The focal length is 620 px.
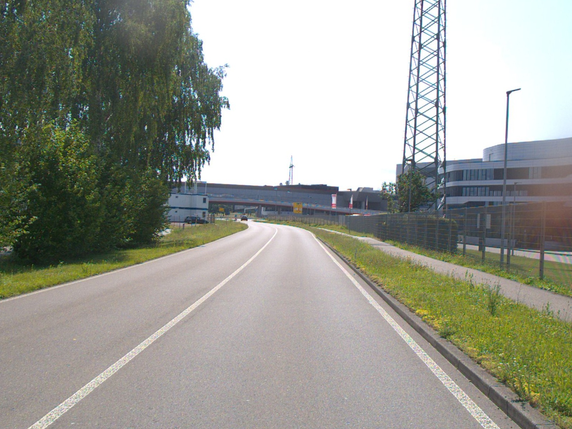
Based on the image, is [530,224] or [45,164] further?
[45,164]

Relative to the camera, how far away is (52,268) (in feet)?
57.9

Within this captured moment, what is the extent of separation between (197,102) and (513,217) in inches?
874

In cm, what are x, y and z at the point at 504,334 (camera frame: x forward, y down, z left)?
(746, 139, -266)

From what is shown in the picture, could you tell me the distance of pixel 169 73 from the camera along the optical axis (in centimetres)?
2592

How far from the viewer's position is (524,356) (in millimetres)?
5757

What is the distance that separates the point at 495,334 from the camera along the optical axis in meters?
7.22

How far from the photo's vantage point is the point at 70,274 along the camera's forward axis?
1507cm

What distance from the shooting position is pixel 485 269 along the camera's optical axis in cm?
1889

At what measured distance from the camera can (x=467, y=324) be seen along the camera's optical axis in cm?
791

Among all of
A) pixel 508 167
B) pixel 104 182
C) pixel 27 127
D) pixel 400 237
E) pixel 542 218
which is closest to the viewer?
pixel 542 218

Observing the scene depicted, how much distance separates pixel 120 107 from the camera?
2900 cm

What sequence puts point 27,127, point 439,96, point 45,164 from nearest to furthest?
point 27,127 → point 45,164 → point 439,96

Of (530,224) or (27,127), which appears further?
(27,127)

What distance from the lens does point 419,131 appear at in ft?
200

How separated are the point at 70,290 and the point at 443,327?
8.08 m

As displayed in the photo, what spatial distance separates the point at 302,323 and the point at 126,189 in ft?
58.0

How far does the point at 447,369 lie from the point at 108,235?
18.7 metres

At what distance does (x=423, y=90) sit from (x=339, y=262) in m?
46.7

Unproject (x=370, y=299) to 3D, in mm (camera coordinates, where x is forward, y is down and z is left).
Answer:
(11519, 1520, -1583)

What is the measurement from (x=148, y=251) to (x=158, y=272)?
8433 mm

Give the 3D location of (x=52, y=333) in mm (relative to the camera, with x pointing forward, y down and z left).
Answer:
(7951, 1457, 2991)

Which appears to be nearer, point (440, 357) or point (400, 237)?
point (440, 357)
